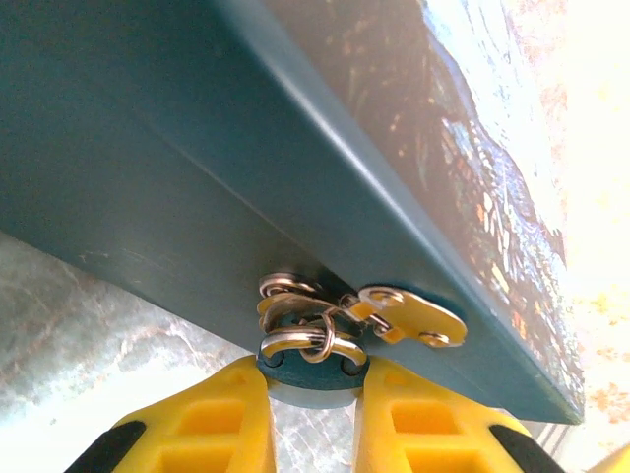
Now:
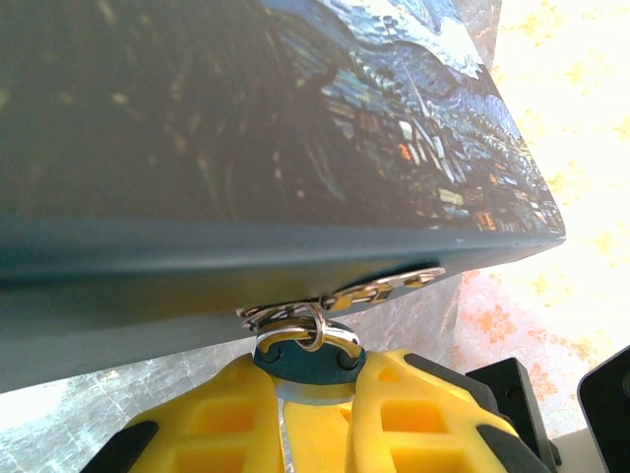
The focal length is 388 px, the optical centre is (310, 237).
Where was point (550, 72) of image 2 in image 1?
out of view
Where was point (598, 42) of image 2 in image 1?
out of view
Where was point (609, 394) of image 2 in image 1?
out of view
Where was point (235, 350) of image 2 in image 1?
hidden
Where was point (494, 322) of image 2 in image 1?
[612, 302]
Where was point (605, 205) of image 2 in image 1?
out of view
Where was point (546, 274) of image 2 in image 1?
out of view
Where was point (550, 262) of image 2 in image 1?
out of view
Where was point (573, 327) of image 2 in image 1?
out of view
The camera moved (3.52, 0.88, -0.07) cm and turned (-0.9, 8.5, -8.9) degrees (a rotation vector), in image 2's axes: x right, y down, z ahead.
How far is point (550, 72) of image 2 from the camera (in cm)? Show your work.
In image 1: out of view, so can't triangulate
Depth by eye ≈ 51.8 cm
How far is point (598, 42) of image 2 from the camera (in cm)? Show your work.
In image 1: out of view, so can't triangulate
Depth by eye ≈ 48.6 cm
